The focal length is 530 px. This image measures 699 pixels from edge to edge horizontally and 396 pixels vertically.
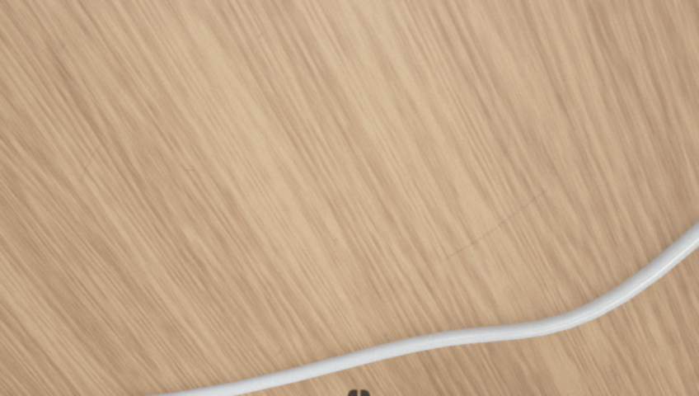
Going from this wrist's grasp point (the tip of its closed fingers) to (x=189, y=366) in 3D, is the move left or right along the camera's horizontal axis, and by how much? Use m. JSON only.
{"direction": "left", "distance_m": 0.076}

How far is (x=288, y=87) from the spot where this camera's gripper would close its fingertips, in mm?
103

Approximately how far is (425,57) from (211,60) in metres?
0.07

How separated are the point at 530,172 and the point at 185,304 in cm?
15.1

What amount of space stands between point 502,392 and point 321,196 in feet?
0.37

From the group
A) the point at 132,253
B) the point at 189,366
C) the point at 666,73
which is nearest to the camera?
the point at 666,73

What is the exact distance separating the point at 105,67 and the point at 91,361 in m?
0.14

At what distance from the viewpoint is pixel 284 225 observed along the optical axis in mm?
207

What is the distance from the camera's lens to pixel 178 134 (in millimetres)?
198

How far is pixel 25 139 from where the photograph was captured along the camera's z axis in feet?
0.69

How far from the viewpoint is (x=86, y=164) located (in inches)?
8.25

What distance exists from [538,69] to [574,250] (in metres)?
0.07

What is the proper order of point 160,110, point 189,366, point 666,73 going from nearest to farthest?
point 666,73 < point 160,110 < point 189,366

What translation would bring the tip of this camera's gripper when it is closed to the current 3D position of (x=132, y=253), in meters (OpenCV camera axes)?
(-0.094, -0.032, 0.072)

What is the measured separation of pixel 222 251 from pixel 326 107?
0.07m

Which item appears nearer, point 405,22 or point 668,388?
point 405,22

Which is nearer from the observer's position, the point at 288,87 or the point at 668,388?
the point at 288,87

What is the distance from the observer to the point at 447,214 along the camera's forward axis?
19.5 centimetres

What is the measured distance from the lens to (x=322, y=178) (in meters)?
0.20

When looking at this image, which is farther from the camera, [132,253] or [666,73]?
[132,253]

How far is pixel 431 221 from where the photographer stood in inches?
7.74

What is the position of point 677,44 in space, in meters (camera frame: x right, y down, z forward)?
(0.099, -0.046, 0.161)

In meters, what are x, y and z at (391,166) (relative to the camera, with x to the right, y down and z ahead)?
(0.015, -0.011, 0.190)

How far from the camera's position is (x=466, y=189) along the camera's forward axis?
0.19 meters

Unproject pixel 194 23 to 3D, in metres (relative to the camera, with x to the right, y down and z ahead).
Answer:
(-0.052, -0.059, 0.181)

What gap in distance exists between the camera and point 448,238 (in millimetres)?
198

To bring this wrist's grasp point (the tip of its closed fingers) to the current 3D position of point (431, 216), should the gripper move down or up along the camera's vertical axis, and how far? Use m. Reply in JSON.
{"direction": "up", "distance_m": 0.049}
